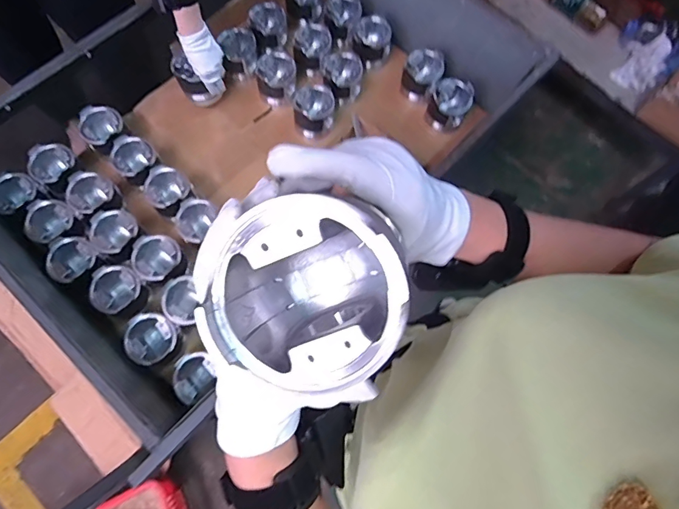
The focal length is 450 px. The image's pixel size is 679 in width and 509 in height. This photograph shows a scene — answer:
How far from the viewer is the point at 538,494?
0.189 m

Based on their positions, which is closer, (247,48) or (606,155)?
(247,48)

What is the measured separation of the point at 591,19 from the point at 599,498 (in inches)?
59.61

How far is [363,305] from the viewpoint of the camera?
254 mm

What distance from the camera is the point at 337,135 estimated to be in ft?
3.585

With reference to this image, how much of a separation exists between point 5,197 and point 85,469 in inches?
33.03

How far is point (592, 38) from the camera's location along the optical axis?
1320 millimetres

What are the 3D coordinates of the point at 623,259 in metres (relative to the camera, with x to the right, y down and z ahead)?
(0.229, 0.004, 0.360)

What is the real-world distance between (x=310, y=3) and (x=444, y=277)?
1052 mm

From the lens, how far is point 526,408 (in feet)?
0.706

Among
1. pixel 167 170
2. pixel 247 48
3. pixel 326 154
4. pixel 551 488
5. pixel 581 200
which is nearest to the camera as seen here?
pixel 551 488

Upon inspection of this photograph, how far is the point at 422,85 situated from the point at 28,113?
48.26 inches

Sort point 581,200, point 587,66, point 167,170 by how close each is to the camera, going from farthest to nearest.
point 581,200 → point 587,66 → point 167,170

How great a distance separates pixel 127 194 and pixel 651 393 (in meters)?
1.066

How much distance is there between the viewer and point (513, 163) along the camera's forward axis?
1576 millimetres

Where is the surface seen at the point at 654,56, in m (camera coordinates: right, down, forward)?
(0.880, -0.555, 1.246)

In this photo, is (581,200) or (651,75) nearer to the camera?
(651,75)

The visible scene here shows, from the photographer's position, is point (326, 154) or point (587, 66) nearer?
point (326, 154)

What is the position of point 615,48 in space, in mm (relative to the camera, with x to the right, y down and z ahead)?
(820, -613, 1325)

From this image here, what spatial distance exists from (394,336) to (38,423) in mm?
1473

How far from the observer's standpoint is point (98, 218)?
919 mm

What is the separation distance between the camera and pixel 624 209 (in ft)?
5.149

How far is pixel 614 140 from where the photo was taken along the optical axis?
1614 millimetres
